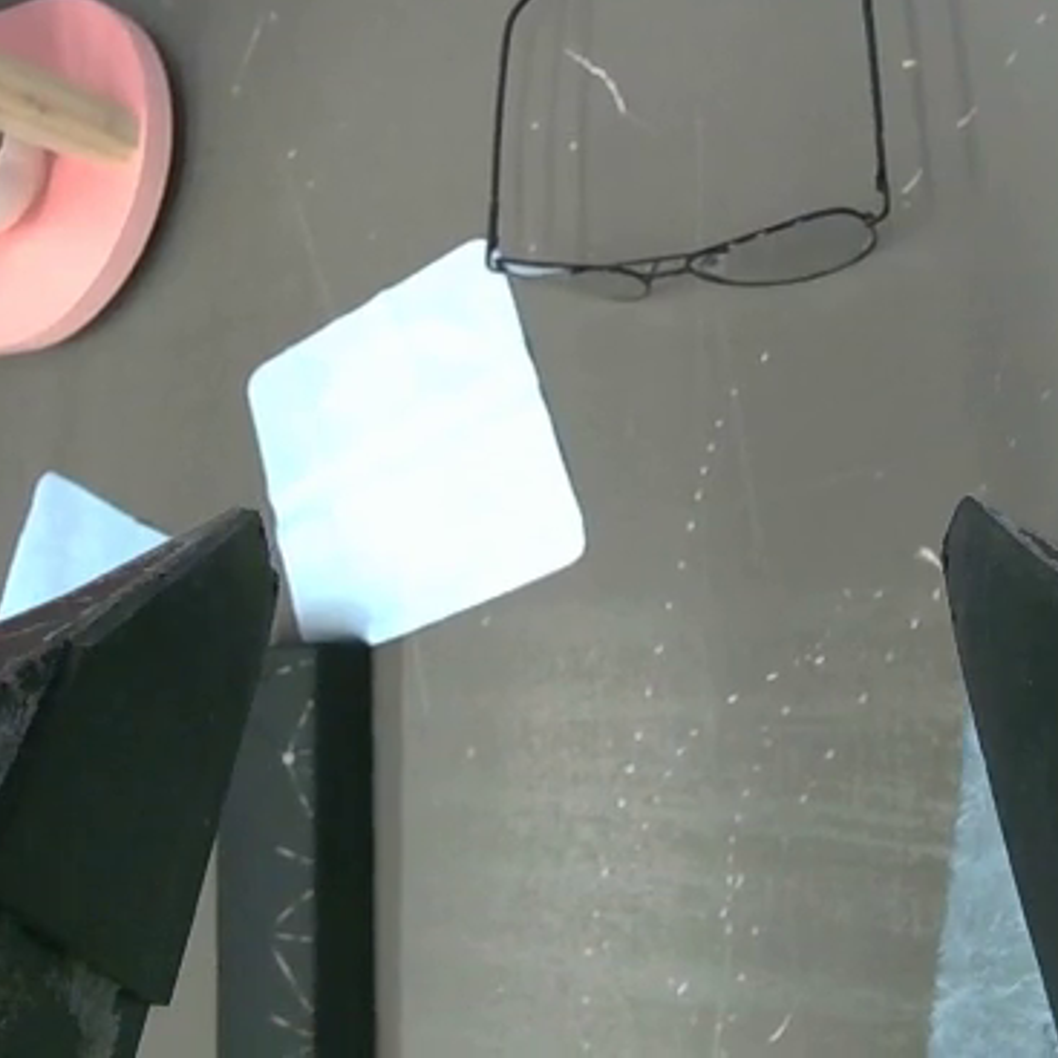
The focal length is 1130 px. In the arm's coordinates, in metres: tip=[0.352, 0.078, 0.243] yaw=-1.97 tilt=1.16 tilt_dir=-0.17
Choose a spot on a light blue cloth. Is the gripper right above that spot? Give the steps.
Light blue cloth: at (413, 459)
Where the gripper would land: (968, 594)
Offset right in the image ≈ -0.213 m
Offset up in the image ≈ 0.057 m
Image right, in the arm's axes = (cos(yaw), sin(yaw)) = (cos(-1.97), sin(-1.97)) = (-0.389, -0.921)
Image up, in the arm's axes = (-sin(yaw), cos(yaw)) = (0.921, -0.389)
Move = offset right · image right + offset up · image up = -0.213 · (-0.389, -0.921) + 0.057 · (0.921, -0.389) = (0.135, 0.174) m
Goal = tip + move = (0.352, 0.078) + (0.135, 0.174) = (0.487, 0.252) m
Length of the move = √(0.135² + 0.174²) = 0.220 m
Lined up (within 0.02 m)? 0.220 ≥ 0.02, so no
